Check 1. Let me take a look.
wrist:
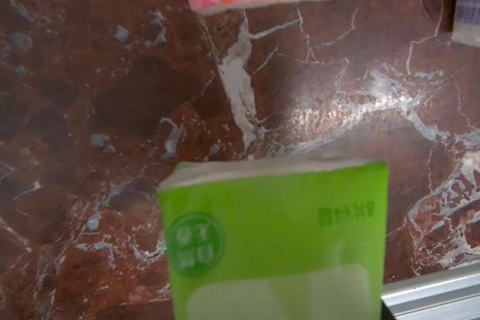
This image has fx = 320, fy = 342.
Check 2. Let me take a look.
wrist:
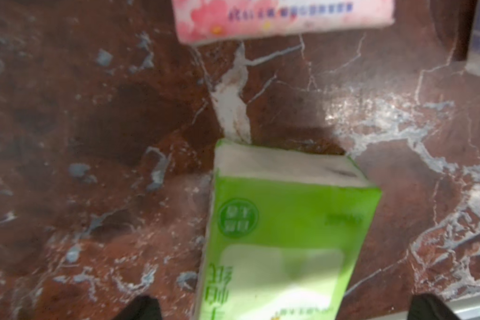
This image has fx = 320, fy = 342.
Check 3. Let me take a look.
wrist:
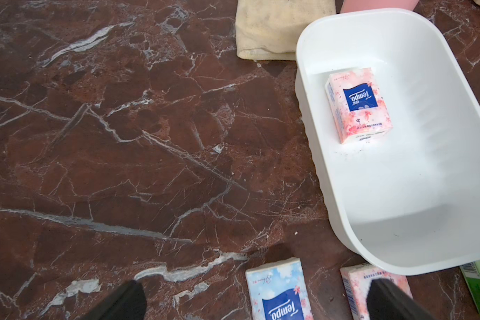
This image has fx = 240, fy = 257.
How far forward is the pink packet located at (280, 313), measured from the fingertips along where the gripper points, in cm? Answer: 6.2 centimetres.
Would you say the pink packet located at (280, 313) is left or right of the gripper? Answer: Right.
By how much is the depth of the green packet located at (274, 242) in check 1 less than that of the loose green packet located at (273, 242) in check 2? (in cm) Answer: 2.9 centimetres.
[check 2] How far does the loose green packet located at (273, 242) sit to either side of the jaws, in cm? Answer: 0.3 centimetres left.
